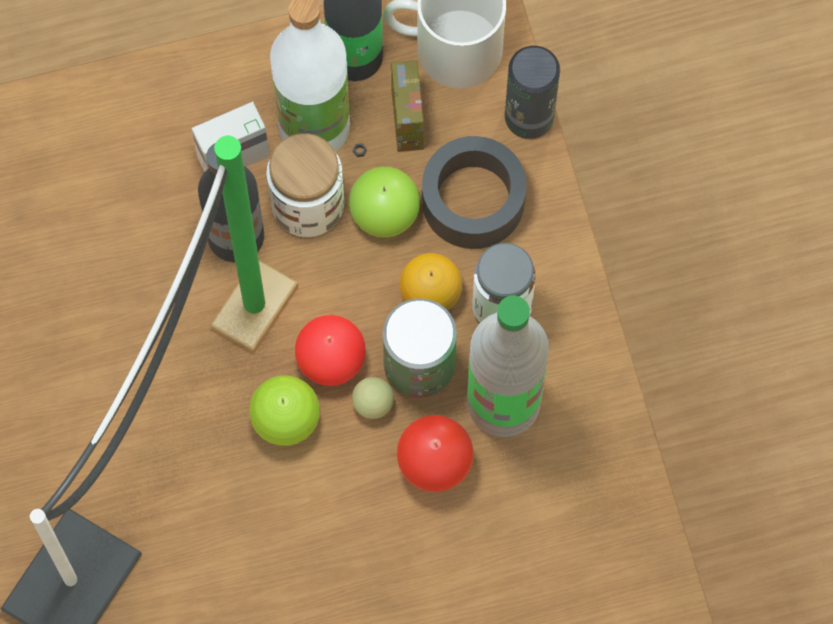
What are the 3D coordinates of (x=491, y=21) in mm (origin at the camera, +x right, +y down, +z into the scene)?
(81, -312, 3015)

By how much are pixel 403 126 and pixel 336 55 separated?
0.499 ft

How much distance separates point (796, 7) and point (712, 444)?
0.660m

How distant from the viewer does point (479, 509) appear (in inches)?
112.64

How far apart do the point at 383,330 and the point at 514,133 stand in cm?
30.4

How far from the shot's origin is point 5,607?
281.4 cm

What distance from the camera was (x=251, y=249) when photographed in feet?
8.950

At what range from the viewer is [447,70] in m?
2.966

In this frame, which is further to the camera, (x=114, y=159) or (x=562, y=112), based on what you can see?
(x=562, y=112)

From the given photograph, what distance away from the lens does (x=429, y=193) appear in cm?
291.7

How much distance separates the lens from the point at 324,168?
285.2cm

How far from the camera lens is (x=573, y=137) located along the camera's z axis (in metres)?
3.936

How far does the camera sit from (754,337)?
384.5cm

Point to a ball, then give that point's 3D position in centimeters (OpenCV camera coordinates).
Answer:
[372, 398], at (-4.5, 8.8, 285.4)

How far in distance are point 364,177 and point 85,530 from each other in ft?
1.519

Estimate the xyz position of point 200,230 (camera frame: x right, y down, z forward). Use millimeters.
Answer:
(-196, -74, 2556)

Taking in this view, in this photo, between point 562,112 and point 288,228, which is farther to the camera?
point 562,112

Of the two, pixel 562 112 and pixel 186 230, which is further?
pixel 562 112
